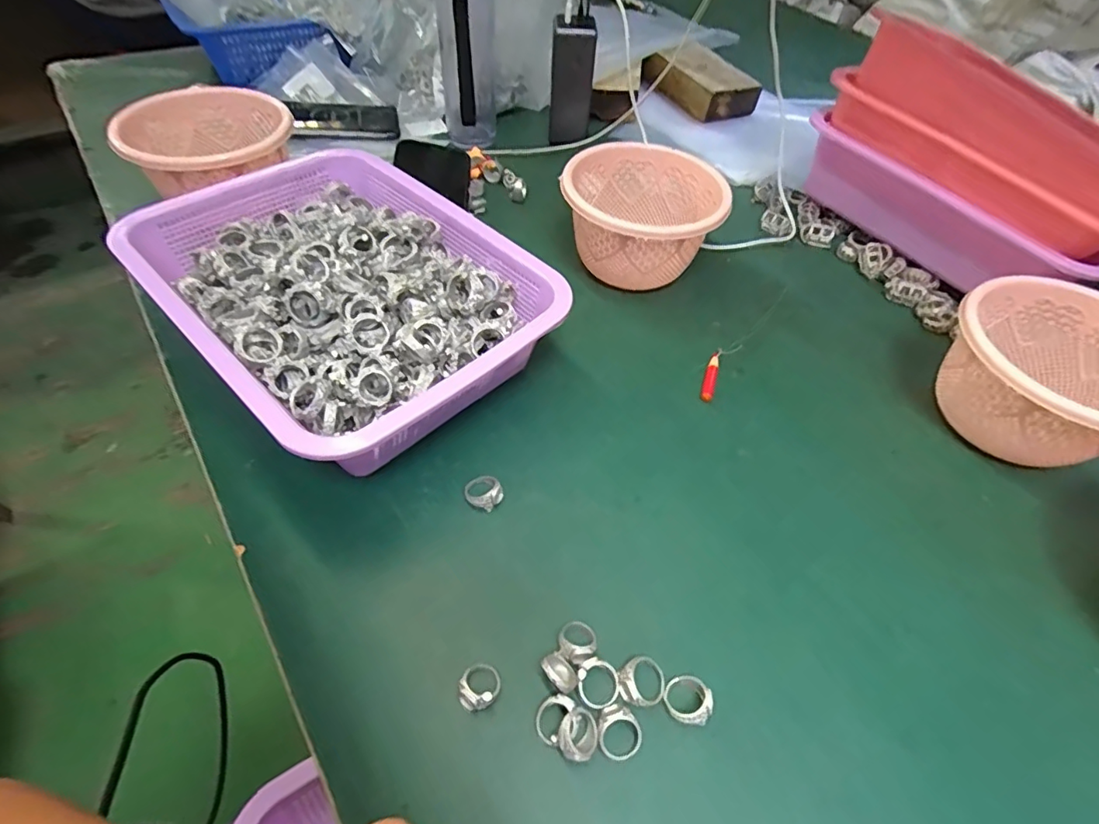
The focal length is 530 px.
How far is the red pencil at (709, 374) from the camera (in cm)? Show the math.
Opposite edges: (714, 352), (705, 402)
True size across the view ≈ 4.3 cm
Apparent size = √((714 − 705)² + (402 − 352)²) = 51 px
Distance = focal length × true size / apparent size = 530 × 4.3 / 51 = 44.7 cm
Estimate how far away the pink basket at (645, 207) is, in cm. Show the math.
Opposite edges: (561, 193), (732, 193)
True size across the view ≈ 16.4 cm
Apparent size = 732 − 561 = 171 px
Distance = focal length × true size / apparent size = 530 × 16.4 / 171 = 50.8 cm
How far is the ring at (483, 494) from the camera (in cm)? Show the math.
Opposite edges: (463, 494), (504, 494)
True size across the view ≈ 2.8 cm
Apparent size = 504 − 463 = 41 px
Distance = focal length × true size / apparent size = 530 × 2.8 / 41 = 36.2 cm
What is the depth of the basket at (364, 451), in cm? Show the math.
Opposite edges: (163, 200), (391, 461)
True size across the view ≈ 27.4 cm
Apparent size = √((391 − 163)² + (461 − 200)²) = 347 px
Distance = focal length × true size / apparent size = 530 × 27.4 / 347 = 41.9 cm
